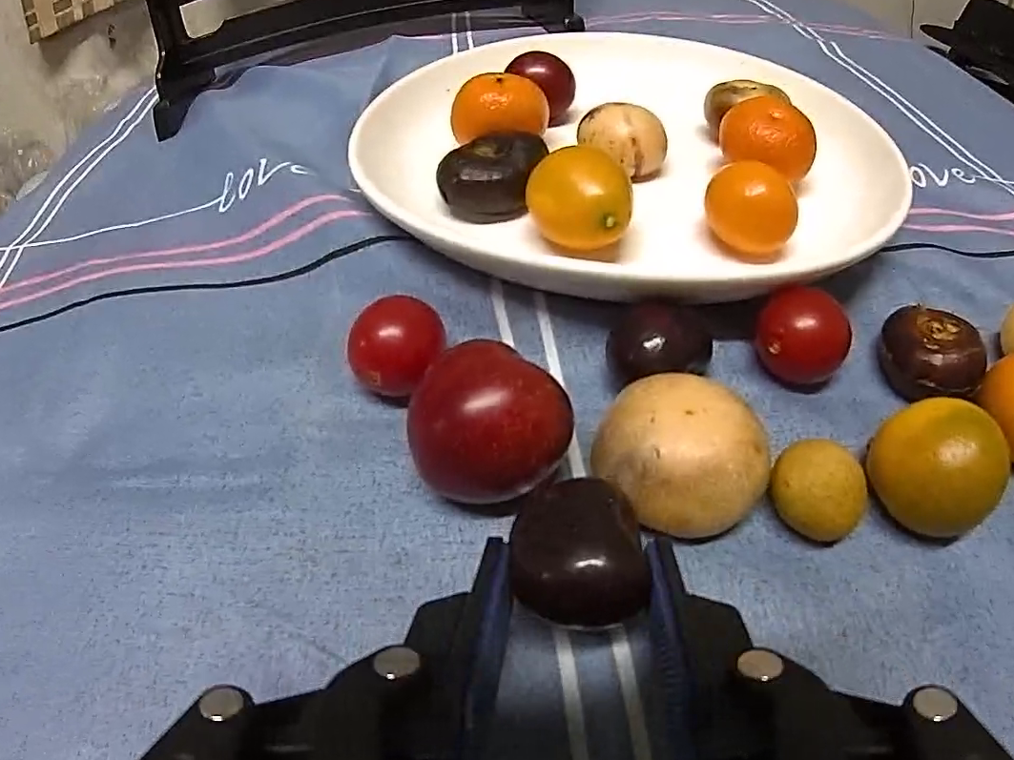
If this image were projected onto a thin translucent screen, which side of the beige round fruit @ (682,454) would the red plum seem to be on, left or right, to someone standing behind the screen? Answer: right
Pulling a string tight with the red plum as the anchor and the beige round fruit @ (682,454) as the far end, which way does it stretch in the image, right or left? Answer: right
